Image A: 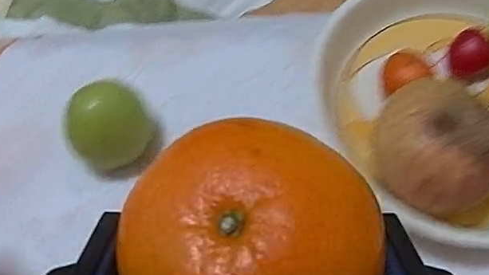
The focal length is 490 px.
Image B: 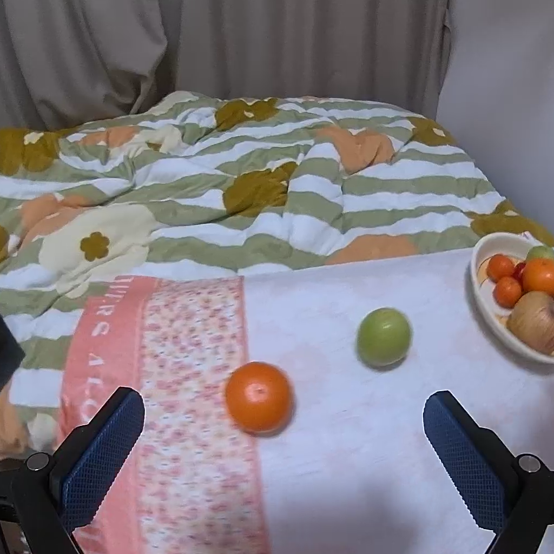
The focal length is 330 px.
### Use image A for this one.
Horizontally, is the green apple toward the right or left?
left

